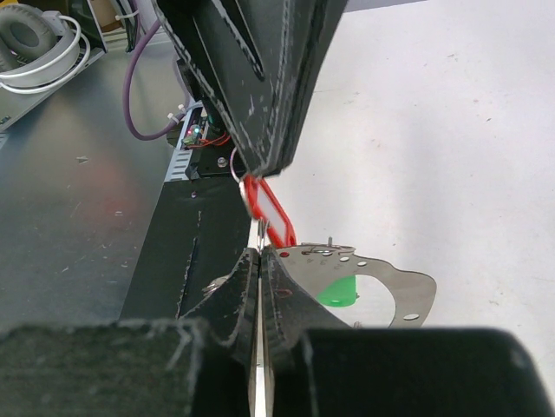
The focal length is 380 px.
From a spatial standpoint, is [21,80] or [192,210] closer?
[192,210]

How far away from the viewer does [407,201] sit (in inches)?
15.63

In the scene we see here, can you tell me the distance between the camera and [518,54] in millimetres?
502

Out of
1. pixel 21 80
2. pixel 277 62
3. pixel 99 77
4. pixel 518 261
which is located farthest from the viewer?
pixel 99 77

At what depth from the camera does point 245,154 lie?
0.457ft

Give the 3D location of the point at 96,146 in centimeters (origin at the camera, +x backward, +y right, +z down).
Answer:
(-55.8, -27.5, -9.4)

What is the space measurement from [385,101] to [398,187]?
145 mm

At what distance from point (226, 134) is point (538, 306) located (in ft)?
1.259

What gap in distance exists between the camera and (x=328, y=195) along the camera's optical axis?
1.379 ft

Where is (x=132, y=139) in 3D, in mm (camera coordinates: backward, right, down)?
(-551, -217, -103)

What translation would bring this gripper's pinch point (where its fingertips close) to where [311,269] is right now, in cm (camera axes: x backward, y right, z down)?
(-1.8, 2.2, 0.8)

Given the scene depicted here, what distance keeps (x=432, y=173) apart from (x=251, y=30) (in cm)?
33.9

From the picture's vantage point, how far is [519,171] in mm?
394

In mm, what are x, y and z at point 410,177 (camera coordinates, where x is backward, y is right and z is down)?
(-415, 145, -34)

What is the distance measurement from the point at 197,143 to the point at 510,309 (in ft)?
1.317

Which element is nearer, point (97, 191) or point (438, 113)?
point (438, 113)

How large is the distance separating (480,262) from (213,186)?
0.299m

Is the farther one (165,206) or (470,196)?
(165,206)

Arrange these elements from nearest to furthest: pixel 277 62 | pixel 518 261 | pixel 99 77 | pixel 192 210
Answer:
pixel 277 62
pixel 518 261
pixel 192 210
pixel 99 77

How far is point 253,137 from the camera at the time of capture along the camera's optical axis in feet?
0.445

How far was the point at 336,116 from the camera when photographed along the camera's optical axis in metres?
0.494

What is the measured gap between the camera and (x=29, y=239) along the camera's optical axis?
0.470 meters

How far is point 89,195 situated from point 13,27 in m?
0.442

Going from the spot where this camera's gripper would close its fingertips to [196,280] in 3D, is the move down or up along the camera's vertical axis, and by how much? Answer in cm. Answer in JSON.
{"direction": "down", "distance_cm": 5.6}

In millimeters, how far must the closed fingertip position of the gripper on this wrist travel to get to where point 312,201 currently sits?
277

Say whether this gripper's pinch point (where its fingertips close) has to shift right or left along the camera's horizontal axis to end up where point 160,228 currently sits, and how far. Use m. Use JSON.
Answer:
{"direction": "left", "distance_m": 0.132}

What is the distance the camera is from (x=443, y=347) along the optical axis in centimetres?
3.2
